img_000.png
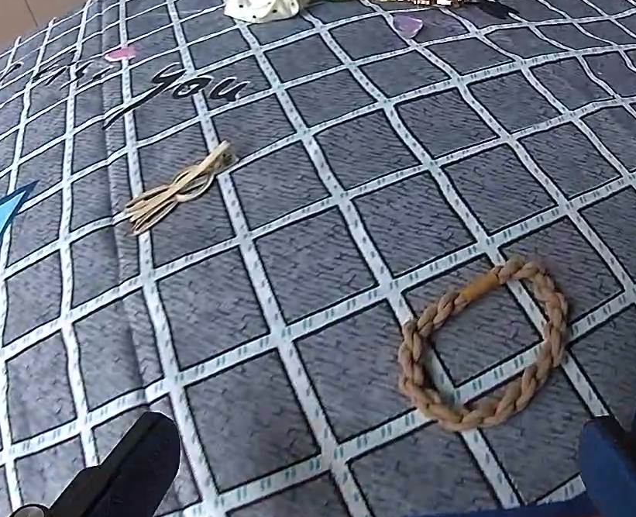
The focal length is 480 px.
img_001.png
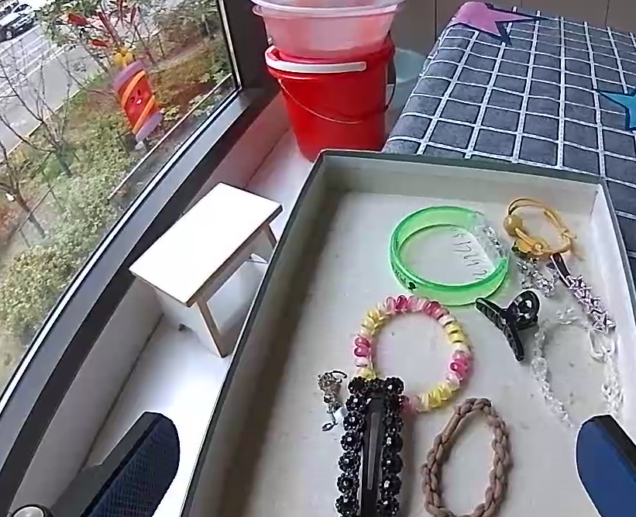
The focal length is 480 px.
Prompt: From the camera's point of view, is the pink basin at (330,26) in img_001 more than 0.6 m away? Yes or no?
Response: yes

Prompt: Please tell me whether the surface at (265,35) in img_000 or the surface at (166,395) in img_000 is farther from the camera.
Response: I think the surface at (265,35) in img_000.

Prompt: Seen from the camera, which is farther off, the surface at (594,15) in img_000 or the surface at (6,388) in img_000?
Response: My answer is the surface at (594,15) in img_000.

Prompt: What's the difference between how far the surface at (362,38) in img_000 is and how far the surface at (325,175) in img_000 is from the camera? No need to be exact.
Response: Around 0.06 m deeper.

